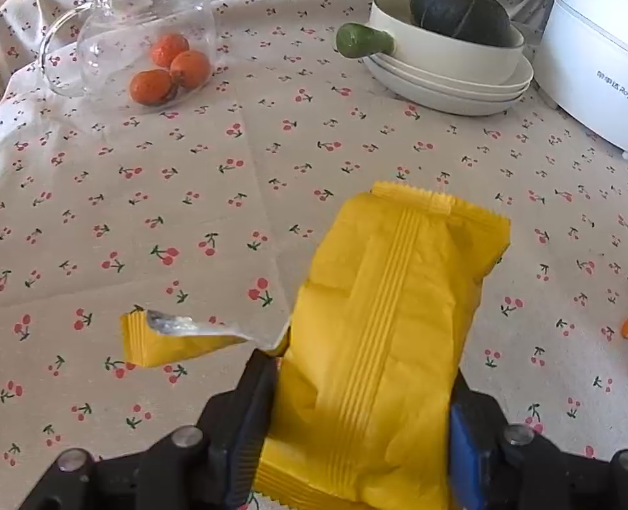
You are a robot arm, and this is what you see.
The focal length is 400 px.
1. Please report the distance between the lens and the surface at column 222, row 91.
Depth: 33.6 centimetres.
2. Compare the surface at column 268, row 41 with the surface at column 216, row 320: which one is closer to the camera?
The surface at column 216, row 320, by the look of it.
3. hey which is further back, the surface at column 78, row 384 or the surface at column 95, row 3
The surface at column 95, row 3 is deeper.
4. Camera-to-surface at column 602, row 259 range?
24.0 centimetres, roughly.
